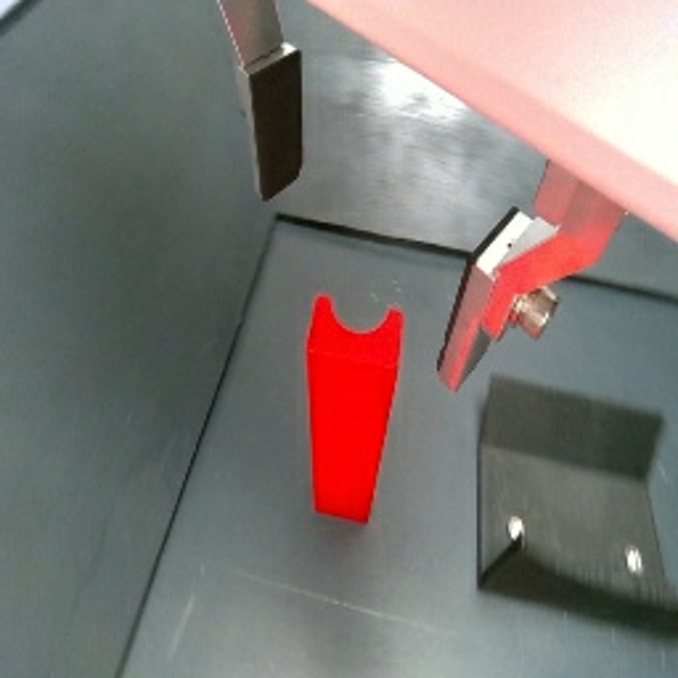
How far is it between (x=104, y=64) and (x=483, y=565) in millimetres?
377

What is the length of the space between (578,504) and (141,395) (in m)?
0.31

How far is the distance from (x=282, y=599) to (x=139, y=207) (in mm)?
230

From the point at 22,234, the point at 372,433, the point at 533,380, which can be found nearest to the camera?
the point at 372,433

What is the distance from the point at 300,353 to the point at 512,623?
8.25 inches

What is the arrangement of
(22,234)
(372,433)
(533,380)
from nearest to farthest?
(372,433)
(22,234)
(533,380)

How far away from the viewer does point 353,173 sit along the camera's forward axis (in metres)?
0.40

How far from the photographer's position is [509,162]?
0.38 m

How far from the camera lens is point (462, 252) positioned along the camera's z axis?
39.6 centimetres

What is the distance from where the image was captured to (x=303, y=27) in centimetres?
39.1

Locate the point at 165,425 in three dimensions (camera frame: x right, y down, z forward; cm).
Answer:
(-11.6, 4.4, 28.8)

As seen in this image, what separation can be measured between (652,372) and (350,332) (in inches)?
12.38

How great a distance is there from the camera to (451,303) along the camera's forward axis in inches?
14.84

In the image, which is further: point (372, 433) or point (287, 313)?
point (287, 313)

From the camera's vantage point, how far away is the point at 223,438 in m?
0.32

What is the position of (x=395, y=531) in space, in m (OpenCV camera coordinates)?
(0.045, 0.098, 0.286)

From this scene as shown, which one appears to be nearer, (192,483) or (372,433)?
(372,433)

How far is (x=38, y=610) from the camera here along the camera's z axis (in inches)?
8.57

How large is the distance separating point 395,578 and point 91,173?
0.29 m

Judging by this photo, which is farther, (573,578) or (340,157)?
(340,157)

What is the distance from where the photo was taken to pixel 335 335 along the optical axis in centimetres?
17.4

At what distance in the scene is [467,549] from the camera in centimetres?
28.1

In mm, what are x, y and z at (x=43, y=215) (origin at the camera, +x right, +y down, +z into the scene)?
(-178, -58, 254)
